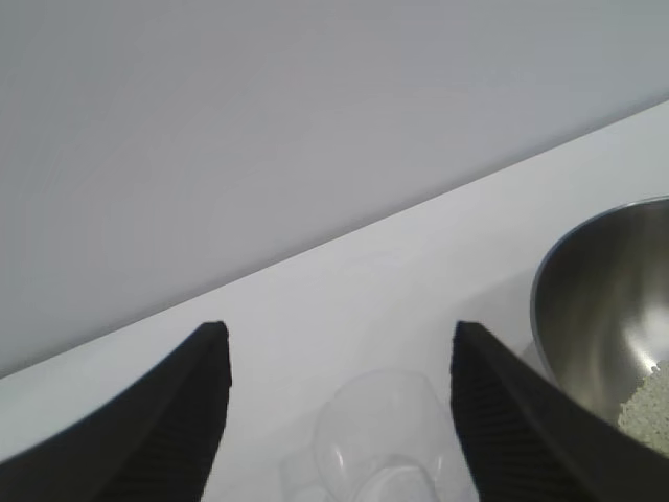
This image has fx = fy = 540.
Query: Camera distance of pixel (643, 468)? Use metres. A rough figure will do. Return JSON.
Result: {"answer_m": 0.07}
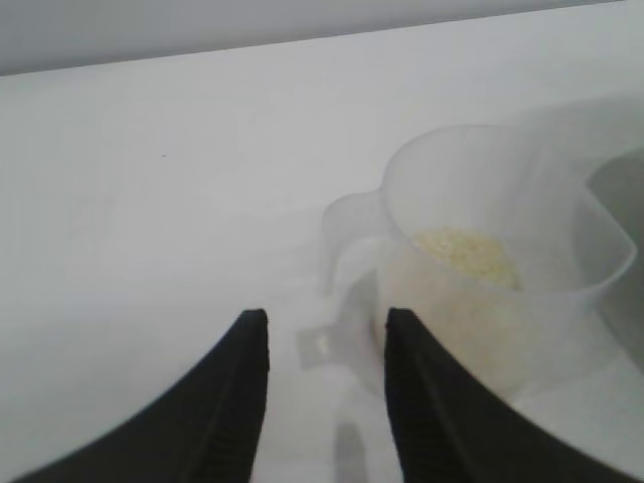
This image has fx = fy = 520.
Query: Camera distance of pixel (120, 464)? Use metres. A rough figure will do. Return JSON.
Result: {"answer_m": 0.06}
